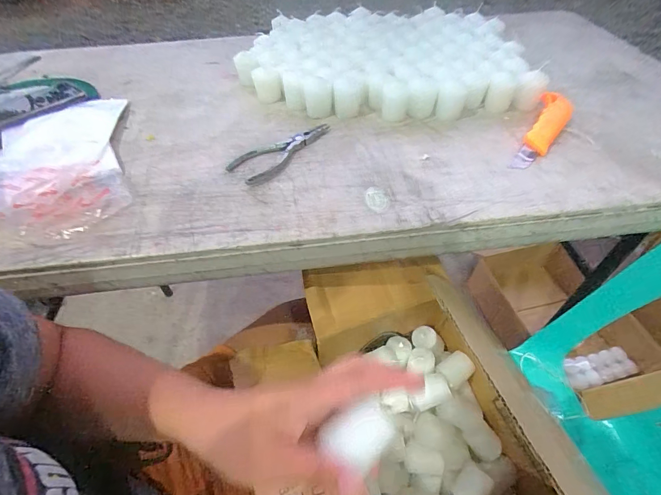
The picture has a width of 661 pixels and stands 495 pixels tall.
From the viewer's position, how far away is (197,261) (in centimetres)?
35.6

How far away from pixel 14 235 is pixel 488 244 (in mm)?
487

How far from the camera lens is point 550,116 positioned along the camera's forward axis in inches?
18.66

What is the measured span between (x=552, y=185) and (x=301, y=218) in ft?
0.955

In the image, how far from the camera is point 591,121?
501 millimetres

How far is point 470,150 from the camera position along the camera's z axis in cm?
45.0

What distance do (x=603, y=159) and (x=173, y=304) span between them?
1165 millimetres

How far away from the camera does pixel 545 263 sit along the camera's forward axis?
1.138m

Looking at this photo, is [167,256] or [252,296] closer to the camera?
[167,256]

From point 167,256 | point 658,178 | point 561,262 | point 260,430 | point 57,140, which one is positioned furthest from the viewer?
point 561,262

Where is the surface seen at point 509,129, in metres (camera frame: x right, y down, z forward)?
(0.243, -0.161, 0.487)

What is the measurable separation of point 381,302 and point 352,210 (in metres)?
0.132

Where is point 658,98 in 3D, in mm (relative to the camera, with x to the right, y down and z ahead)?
(495, -225, 540)

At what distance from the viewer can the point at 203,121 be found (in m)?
0.505

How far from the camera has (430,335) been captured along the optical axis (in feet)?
1.668

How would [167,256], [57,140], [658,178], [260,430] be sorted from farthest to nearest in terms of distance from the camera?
[57,140] → [658,178] → [167,256] → [260,430]

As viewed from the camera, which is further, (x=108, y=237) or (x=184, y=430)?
(x=108, y=237)

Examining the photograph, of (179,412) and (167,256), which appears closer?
(179,412)

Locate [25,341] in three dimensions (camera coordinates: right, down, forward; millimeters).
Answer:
(-208, 64, 243)

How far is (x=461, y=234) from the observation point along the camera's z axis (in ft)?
1.250

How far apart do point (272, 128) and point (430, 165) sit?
0.700 feet

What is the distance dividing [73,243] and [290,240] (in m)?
0.214

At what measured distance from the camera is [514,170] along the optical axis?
1.399ft
